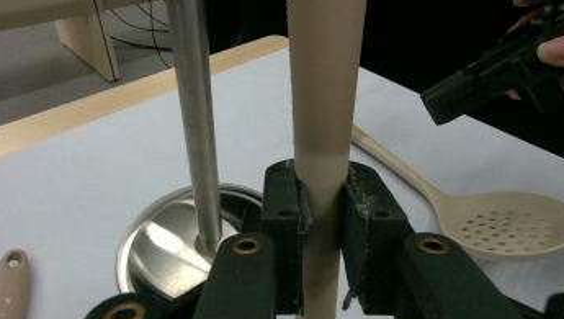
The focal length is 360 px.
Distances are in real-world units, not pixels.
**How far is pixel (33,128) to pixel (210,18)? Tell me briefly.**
Approximately 127.7 cm.

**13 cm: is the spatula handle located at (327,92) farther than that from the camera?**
Nope.

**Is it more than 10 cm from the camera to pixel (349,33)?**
Nope.

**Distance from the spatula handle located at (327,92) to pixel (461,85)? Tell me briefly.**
Around 24.6 cm, point to point.

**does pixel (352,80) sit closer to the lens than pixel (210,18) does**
Yep.

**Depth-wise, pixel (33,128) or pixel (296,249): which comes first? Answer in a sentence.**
Pixel (296,249) is in front.

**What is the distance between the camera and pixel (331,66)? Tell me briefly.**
About 7.7 cm.

